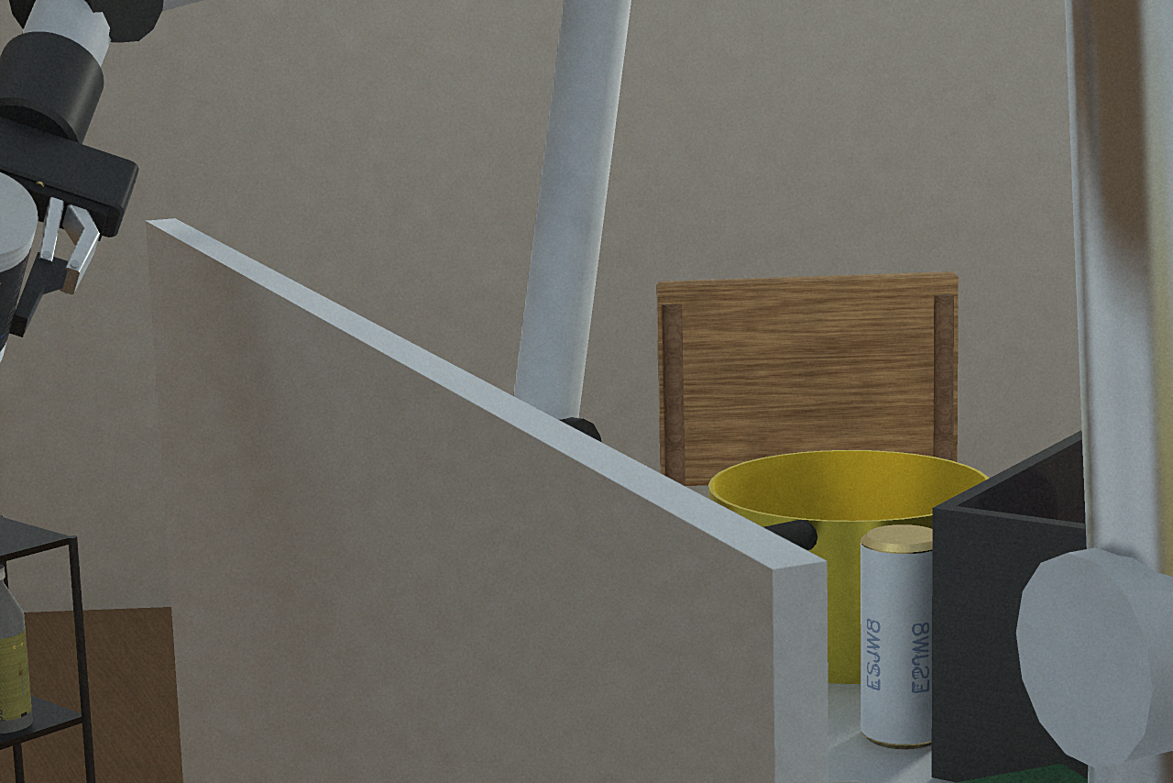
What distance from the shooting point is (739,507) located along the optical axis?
5.434 ft

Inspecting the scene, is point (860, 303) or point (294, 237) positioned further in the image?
point (294, 237)

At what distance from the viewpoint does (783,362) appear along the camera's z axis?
11.080 ft

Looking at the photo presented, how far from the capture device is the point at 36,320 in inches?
183.65

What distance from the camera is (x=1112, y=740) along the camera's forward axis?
3.657 ft

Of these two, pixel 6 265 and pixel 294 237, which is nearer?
pixel 6 265

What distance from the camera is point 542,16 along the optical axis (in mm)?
4578

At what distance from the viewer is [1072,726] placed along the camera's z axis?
1.14 m

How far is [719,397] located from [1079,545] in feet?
6.57

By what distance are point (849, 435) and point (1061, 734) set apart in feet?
7.42

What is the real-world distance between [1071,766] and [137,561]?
140.17 inches

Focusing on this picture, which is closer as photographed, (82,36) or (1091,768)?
(1091,768)

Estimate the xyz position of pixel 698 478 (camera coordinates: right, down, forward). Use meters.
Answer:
(0.158, 0.122, 3.408)

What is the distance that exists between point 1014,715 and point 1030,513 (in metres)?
0.15

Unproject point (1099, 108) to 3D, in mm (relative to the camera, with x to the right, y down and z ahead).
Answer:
(233, -128, 1095)

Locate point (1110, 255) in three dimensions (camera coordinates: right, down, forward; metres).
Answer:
(0.239, -0.062, 1.101)

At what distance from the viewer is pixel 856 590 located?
1624mm

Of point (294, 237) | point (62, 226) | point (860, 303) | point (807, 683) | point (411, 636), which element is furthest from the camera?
point (294, 237)

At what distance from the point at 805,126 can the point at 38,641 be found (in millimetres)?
1766

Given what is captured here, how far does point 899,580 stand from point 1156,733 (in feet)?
1.32

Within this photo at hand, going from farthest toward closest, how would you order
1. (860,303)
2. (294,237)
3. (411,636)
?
(294,237) → (860,303) → (411,636)

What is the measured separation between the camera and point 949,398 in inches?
133.30

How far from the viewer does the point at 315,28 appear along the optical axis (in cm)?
456.6
